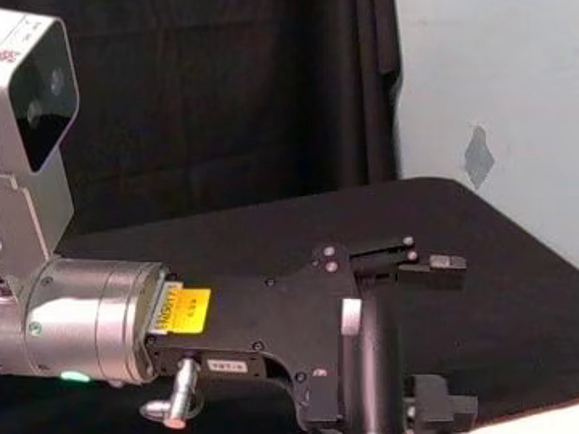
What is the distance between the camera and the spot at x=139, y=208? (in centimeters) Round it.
87
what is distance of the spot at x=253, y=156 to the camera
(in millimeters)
911
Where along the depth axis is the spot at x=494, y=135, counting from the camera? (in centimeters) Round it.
66
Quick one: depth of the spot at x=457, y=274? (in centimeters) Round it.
31
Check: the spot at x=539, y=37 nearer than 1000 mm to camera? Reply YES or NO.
YES.
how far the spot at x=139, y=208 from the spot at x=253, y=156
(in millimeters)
172
